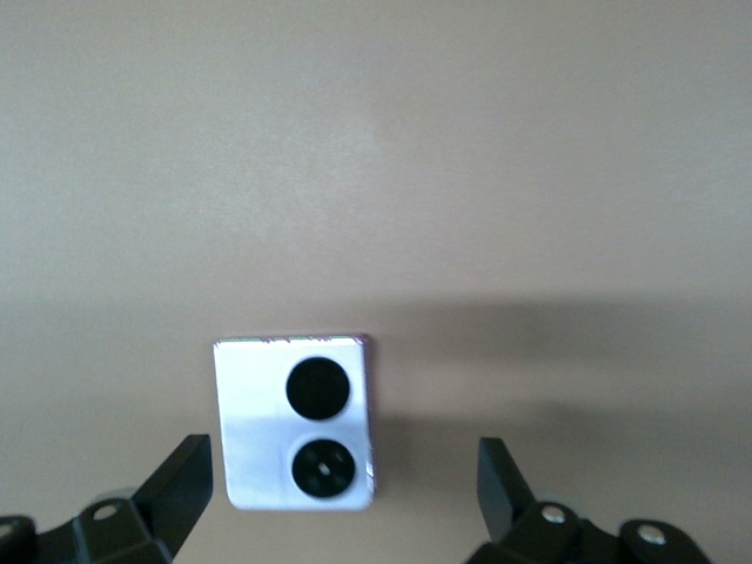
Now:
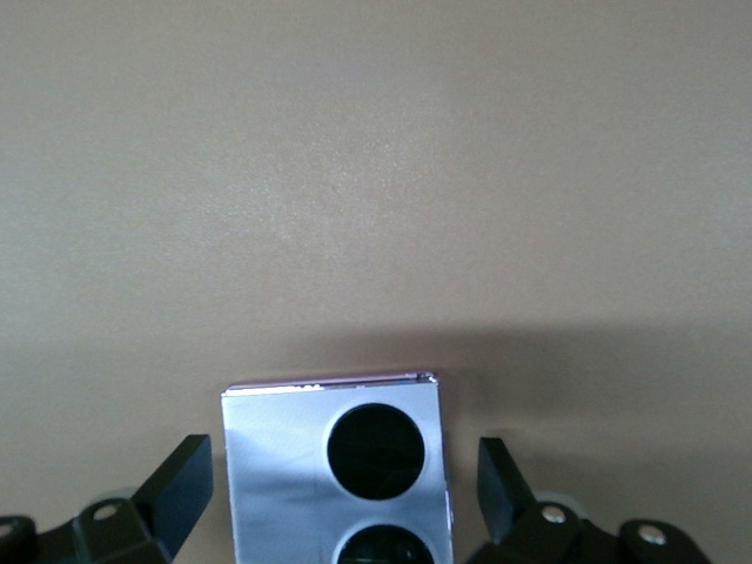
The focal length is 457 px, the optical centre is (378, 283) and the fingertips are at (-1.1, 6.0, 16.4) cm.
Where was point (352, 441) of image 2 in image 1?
[302, 380]
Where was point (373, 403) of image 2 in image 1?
[316, 356]
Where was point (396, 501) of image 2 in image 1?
[332, 424]
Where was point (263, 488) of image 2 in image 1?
[242, 412]
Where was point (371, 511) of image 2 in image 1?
[314, 428]
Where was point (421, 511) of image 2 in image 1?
[349, 432]
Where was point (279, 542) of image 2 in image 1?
[252, 449]
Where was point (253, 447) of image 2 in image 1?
[235, 383]
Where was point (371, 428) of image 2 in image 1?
[316, 373]
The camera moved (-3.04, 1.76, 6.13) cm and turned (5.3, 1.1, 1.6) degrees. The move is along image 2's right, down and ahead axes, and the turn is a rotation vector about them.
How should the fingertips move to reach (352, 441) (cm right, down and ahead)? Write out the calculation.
Same point in image 1: (302, 380)
Lens distortion: small
With the camera's turn undone = (302, 380) rotated by (-5.3, -1.1, -1.6) degrees = (294, 428)
Shift in x = 294 - 352 = -58 px
Pixels from centre = 294 - 378 = -84 px
Depth = (focal length * move right - pixels from centre * move ahead) / shift = (457 * (-3.04) - (-84) * 6.13) / (-58) = (-1389.28 - (-514.92)) / (-58) = -874.36 / (-58) = 15.1 cm
Right of the camera = (x - centre x) * depth / focal length = (352 - 378) * 15.1 / 457 = -0.9 cm
Down from the camera = (y - centre y) * depth / focal length = (441 - 283) * 15.1 / 457 = 5.2 cm
Offset = (right, down, depth) - fingertips = (-0.9, 5.2, 15.1) - (-1.1, 6.0, 16.4) = (0.2, -0.8, -1.3) cm
Between the fingers? yes
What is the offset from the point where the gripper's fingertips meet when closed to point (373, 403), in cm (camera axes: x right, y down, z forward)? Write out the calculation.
Same point in image 1: (316, 356)
Lens distortion: small
With the camera's turn undone = (316, 356) rotated by (-5.3, -1.1, -1.6) degrees = (308, 402)
Shift in x = 308 - 373 = -65 px
Pixels from centre = 308 - 378 = -70 px
Depth = (focal length * move right - pixels from centre * move ahead) / shift = (457 * (-3.04) - (-70) * 6.13) / (-65) = (-1389.28 - (-429.1)) / (-65) = -960.18 / (-65) = 14.8 cm
Right of the camera = (x - centre x) * depth / focal length = (373 - 378) * 14.8 / 457 = -0.2 cm
Down from the camera = (y - centre y) * depth / focal length = (403 - 283) * 14.8 / 457 = 3.9 cm
Offset = (right, down, depth) - fingertips = (-0.2, 3.9, 14.8) - (-1.1, 6.0, 16.4) = (0.9, -2.1, -1.6) cm
Between the fingers? no
